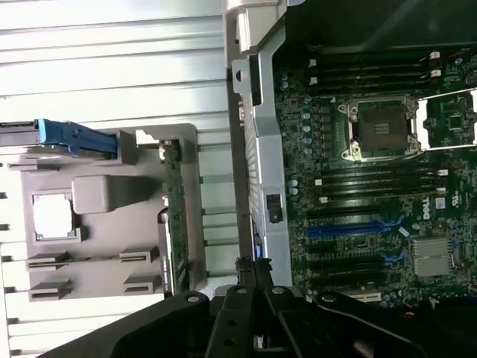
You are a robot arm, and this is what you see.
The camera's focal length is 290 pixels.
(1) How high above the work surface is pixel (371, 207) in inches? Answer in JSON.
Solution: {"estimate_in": 0.7}
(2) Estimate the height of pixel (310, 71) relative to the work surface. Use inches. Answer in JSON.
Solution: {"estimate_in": 1.0}
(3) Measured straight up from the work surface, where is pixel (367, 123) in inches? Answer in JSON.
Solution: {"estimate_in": 0.6}
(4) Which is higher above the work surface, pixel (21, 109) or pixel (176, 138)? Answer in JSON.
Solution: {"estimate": "pixel (176, 138)"}
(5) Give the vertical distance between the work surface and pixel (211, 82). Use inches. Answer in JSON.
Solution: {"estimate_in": 0.0}
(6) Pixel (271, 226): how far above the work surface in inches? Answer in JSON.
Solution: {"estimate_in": 6.5}
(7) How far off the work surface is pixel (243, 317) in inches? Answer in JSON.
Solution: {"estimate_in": 11.1}
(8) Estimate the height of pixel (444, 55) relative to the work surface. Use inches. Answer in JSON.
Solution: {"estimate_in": 0.8}
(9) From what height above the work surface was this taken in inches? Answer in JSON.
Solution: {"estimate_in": 14.4}
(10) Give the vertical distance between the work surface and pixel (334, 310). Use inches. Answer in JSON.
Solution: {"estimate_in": 10.7}
